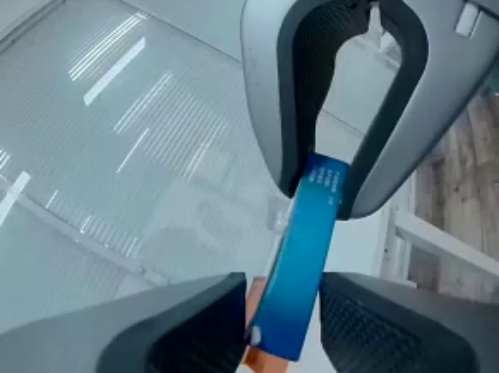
[request] Find the true width of the blue box. Answer in a sentence.
[reply] My estimate is 19 millimeters.
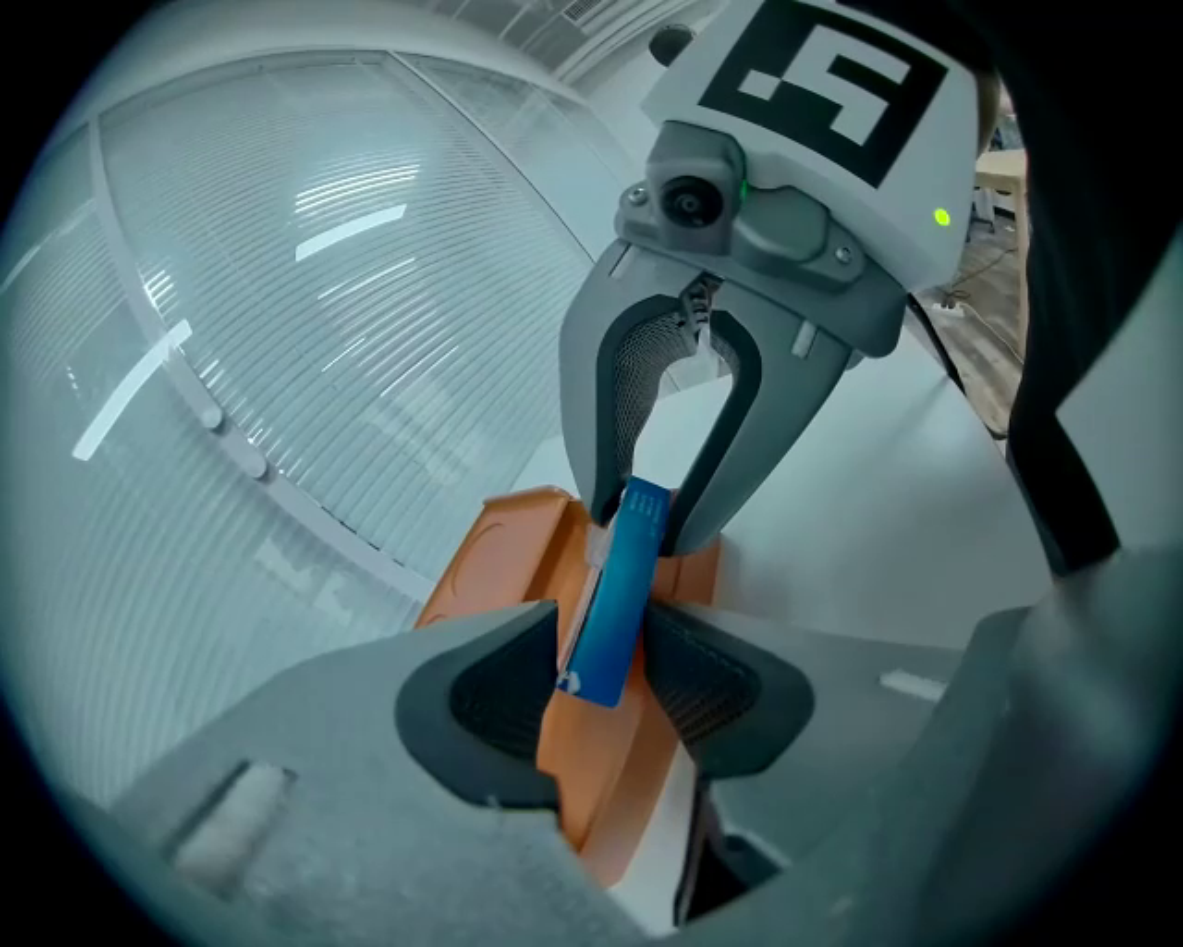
[request] Find the true width of the carton. Answer in a sentence.
[reply] My estimate is 15 millimeters.
